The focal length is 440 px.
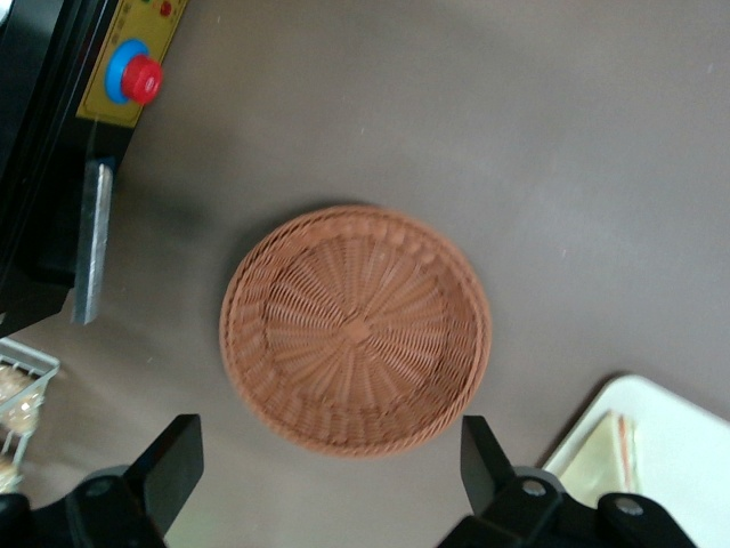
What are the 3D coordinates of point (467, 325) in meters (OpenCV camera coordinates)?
(0.110, 0.051, 0.492)

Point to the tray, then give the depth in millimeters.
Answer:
[684, 456], 575 millimeters

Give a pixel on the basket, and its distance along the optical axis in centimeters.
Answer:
[355,329], 51.9 centimeters

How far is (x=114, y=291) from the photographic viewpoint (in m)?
0.53

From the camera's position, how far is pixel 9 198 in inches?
13.43

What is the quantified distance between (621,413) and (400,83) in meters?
0.48

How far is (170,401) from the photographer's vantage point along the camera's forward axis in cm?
56.3

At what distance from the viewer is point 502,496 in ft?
0.33

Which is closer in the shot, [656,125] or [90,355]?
[656,125]

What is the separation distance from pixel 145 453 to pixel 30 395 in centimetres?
52.5

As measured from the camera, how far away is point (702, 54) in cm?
45.1

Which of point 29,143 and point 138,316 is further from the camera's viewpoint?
point 138,316

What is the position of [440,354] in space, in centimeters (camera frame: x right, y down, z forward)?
(8.7, 8.9, 52.7)

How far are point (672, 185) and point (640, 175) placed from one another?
38mm

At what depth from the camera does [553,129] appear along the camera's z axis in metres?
0.47

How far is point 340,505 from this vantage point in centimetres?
60.3

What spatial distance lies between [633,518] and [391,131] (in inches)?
17.19

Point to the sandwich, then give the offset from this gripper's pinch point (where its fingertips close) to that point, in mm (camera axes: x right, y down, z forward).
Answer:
[609, 451], offset (313, 161, 383)

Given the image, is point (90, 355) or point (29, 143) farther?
point (90, 355)

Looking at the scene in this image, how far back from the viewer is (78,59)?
13.28 inches
